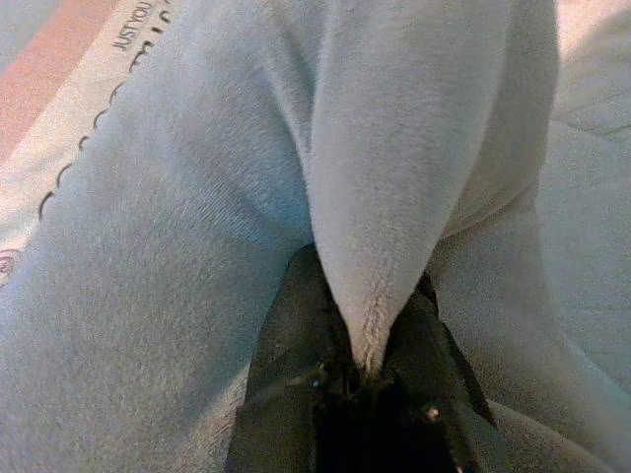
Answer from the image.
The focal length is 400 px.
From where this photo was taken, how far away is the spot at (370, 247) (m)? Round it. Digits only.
0.06
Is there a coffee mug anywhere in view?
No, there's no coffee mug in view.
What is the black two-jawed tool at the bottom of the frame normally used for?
Gripping and picking things up
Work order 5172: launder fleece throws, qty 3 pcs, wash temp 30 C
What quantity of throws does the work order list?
3 pcs
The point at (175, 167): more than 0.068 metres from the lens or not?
Yes.
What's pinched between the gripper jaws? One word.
Fabric
